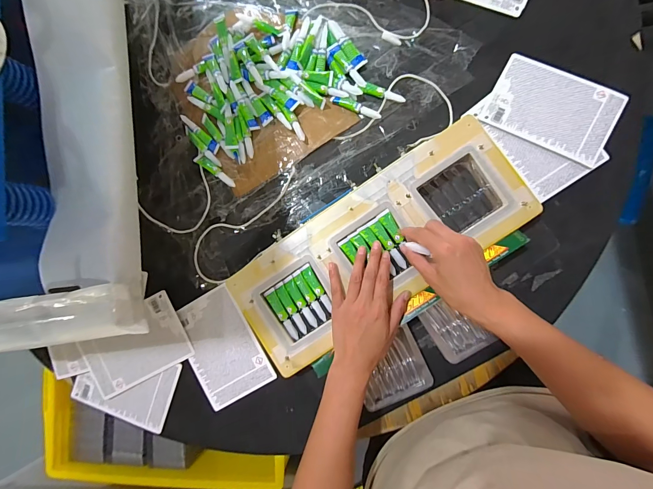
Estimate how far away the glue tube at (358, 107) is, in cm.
49.8
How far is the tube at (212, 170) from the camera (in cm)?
52.2
